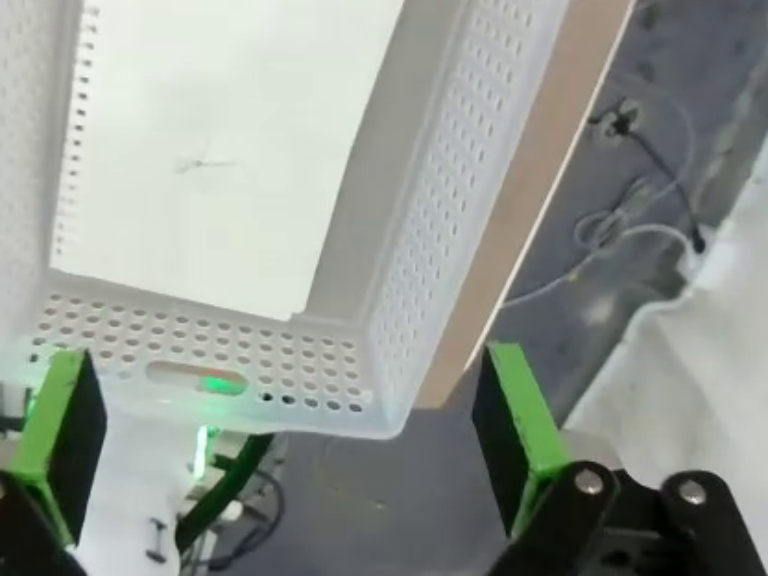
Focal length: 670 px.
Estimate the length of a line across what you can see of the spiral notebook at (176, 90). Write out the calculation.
Real span ≈ 14.3 cm
Edge pixels: (74, 67), (356, 132)
Span in pixels = √((356 - 74)² + (132 - 67)²) = 289 px
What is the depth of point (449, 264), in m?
0.291
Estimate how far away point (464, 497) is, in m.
1.772
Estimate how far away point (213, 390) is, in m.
0.318
